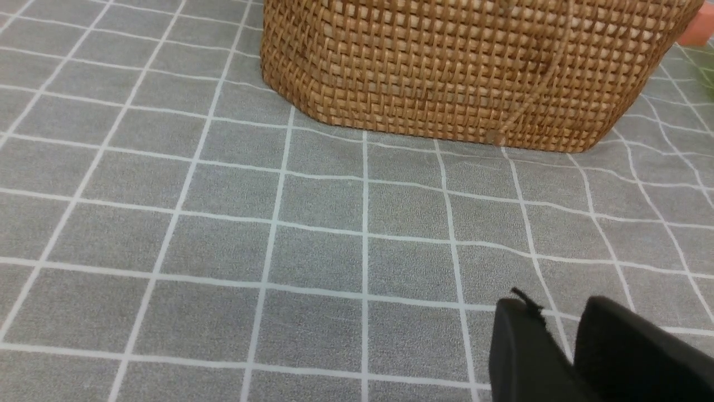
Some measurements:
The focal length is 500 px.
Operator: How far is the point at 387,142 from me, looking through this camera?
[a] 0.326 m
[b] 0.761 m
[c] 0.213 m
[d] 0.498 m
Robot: a
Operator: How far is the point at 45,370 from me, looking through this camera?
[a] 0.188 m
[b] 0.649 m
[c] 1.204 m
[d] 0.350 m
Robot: a
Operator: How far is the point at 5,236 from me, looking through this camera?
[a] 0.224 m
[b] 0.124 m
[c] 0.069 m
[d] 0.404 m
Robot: a
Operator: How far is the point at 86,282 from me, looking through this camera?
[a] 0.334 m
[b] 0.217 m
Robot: b
